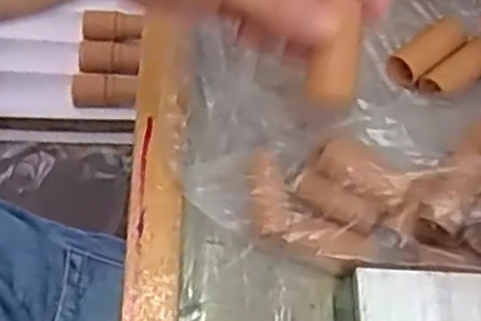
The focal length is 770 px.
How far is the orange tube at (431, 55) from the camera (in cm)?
45.1
